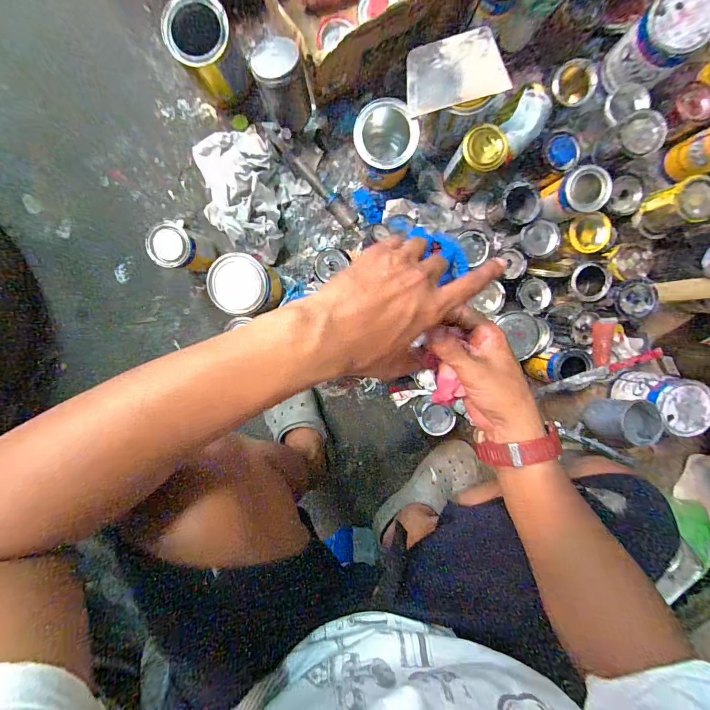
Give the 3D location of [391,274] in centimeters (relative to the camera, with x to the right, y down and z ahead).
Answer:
(2.8, -6.1, 26.6)

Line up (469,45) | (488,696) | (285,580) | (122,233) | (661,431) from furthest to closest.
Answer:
(122,233) → (661,431) → (469,45) → (285,580) → (488,696)

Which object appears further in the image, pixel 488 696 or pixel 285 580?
pixel 285 580

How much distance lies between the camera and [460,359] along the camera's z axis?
319mm

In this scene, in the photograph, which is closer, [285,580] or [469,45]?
[285,580]

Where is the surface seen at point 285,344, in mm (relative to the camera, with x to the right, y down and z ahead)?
(-47, -7, 235)

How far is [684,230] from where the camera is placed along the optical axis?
61.0 centimetres

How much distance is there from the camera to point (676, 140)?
25.28 inches

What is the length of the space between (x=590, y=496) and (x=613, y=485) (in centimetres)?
5.1

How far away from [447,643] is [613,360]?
0.572m

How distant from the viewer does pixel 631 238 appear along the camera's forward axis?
0.646 metres

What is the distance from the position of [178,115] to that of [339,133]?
319 mm

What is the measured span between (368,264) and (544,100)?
592 mm

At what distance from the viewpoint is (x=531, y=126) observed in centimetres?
61.5

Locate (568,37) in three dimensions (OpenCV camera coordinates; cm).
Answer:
(38.0, -56.7, 62.2)

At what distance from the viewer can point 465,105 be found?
547mm

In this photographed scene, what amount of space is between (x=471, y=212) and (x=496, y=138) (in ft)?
0.497

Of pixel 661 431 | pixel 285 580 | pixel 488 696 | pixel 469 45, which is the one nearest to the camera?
pixel 488 696

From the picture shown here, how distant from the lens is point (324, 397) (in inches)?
30.18

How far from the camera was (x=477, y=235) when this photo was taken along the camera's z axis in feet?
2.130

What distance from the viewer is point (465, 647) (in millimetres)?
350

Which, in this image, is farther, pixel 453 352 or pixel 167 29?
pixel 167 29

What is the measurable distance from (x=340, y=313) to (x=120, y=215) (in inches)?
27.76
